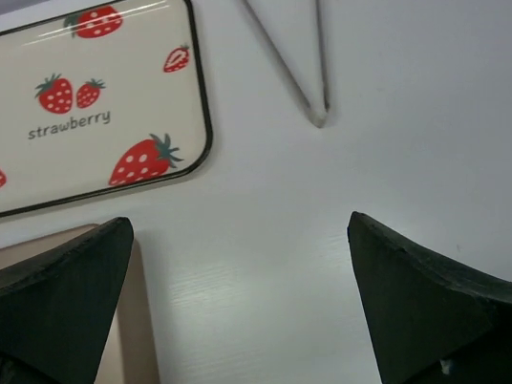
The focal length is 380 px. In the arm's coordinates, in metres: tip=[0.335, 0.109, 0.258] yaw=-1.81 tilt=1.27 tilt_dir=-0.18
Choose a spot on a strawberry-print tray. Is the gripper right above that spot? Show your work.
Strawberry-print tray: at (81, 104)
Going straight down, the gripper lands at: (289, 287)
Gap right in the image: about -0.247 m
Gap up in the image: about 0.223 m
Image right, in the arm's axes = (cos(yaw), sin(yaw)) = (cos(-1.81), sin(-1.81)) = (-0.237, -0.972)
Image up, in the arm's axes = (-sin(yaw), cos(yaw)) = (0.972, -0.237)
Move = gap right * image right + gap up * image up = -0.247 * (-0.237, -0.972) + 0.223 * (0.972, -0.237) = (0.275, 0.187) m
New position = tip + move = (0.335, 0.109) + (0.275, 0.187) = (0.610, 0.296) m
Distance to move = sqrt(0.275^2 + 0.187^2) = 0.333 m
Lined up (within 0.02 m)? 0.333 >= 0.02, so no
